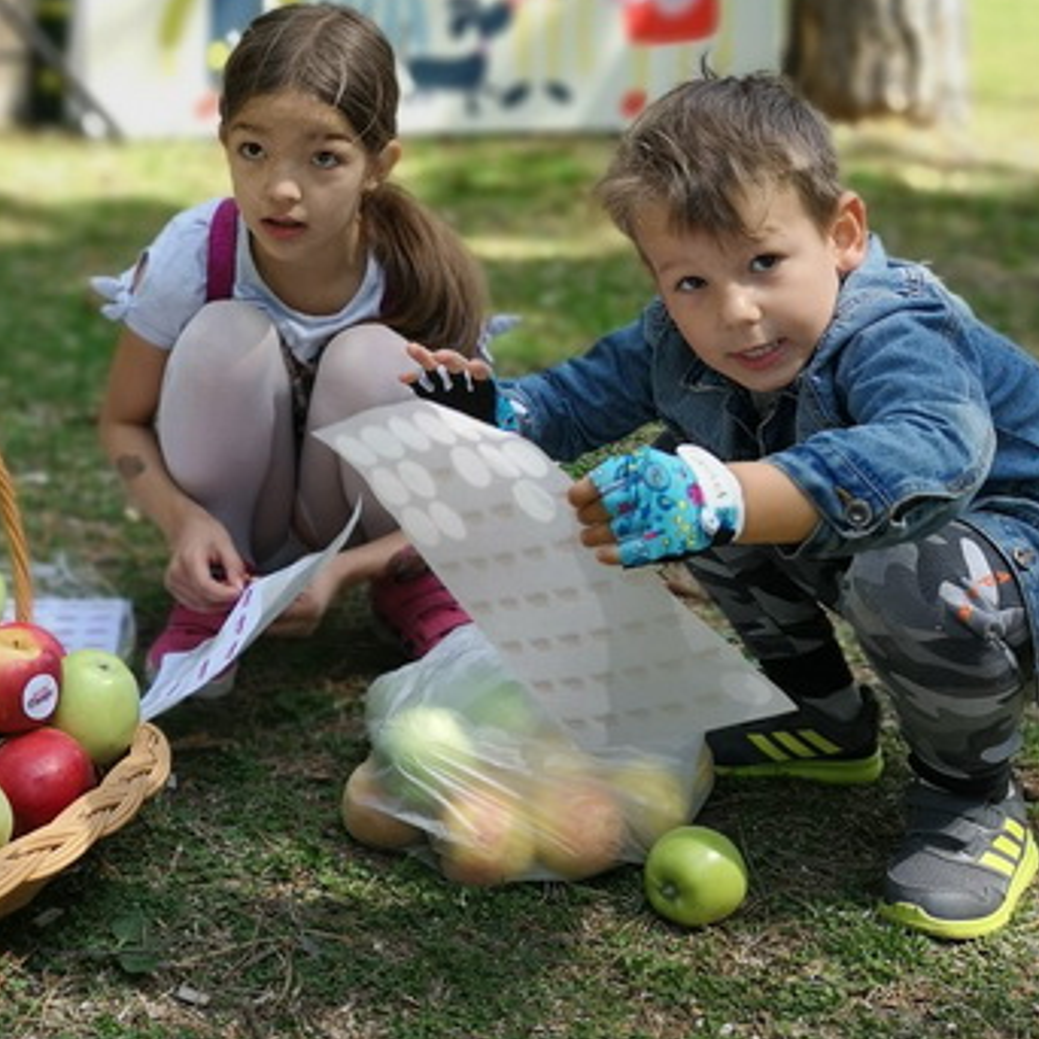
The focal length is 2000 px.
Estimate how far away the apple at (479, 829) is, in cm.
244.1
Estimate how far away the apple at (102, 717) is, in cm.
242.6
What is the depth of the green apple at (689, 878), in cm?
234.6
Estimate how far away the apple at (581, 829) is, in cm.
244.1
